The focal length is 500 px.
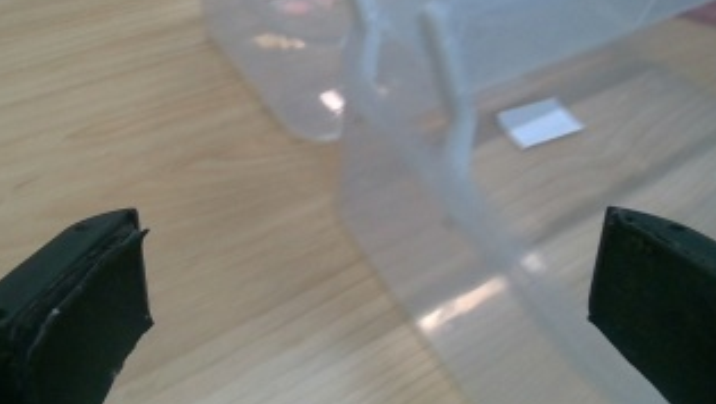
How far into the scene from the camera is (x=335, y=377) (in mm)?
223

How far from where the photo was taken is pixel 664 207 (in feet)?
1.04

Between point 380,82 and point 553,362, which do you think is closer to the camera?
point 380,82

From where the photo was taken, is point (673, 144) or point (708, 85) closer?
point (673, 144)

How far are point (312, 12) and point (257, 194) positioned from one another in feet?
0.62

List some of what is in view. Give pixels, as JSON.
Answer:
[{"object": "box wall", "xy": [469, 155]}]

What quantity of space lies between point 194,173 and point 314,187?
0.07m

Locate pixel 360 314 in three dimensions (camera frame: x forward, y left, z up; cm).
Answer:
(24.3, 0.0, -5.5)

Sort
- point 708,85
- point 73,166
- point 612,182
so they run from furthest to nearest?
point 708,85 → point 612,182 → point 73,166

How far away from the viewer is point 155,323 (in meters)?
0.22

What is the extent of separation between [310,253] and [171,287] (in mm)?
72

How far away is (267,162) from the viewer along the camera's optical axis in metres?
0.29

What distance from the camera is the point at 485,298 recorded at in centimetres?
25.9

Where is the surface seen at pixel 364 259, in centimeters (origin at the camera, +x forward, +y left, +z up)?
(26.2, -0.3, -3.1)

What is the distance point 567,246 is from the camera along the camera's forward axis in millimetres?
287

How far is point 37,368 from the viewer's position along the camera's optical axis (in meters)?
0.06

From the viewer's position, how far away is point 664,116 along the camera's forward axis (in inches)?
14.61

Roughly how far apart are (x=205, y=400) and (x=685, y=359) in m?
0.18
